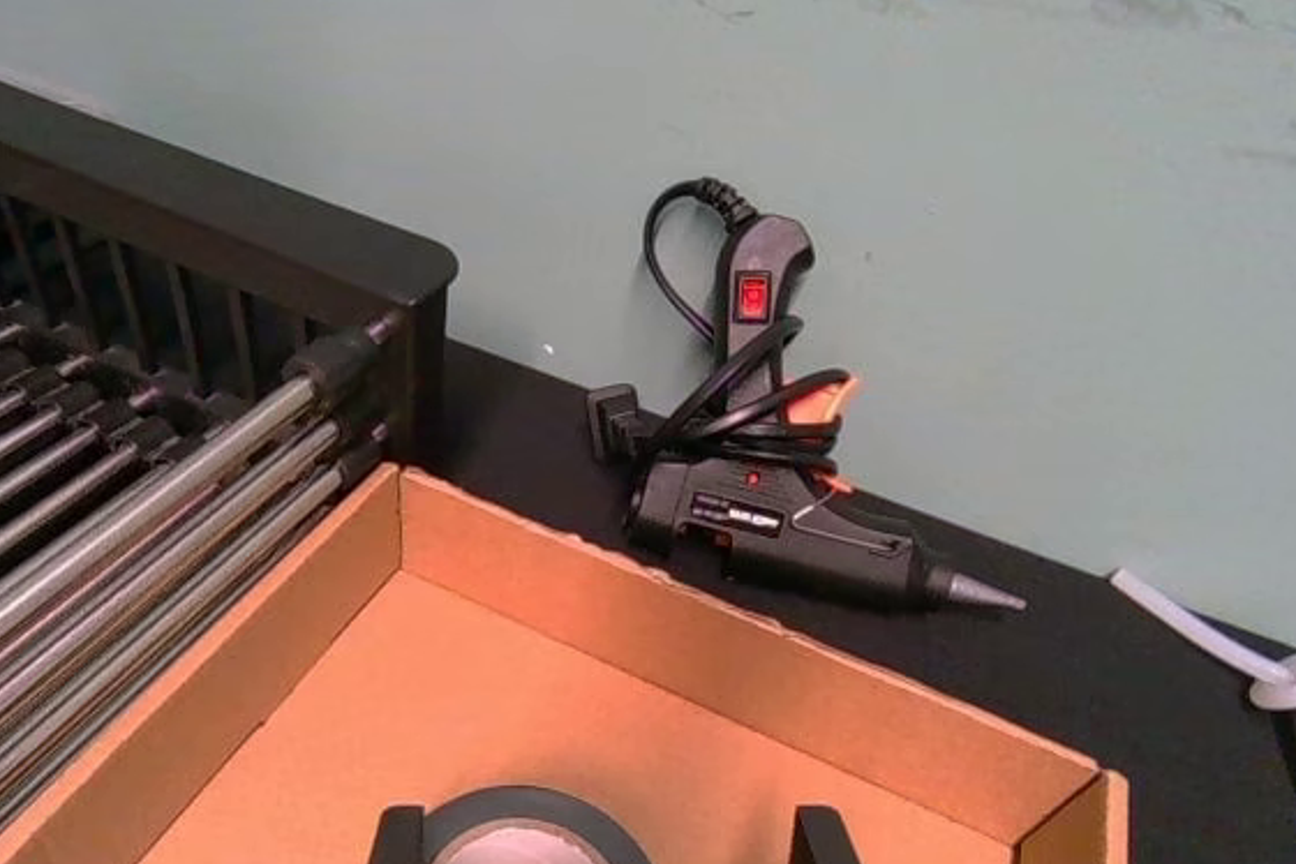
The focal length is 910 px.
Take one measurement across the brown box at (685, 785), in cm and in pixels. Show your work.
Actual size ≈ 22.7 cm
Endpoints: (54, 785), (1123, 785)
Size in the image = 1123 − 54 = 1069 px
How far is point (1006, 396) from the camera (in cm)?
28.6
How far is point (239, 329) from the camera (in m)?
0.263
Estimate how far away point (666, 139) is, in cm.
28.3
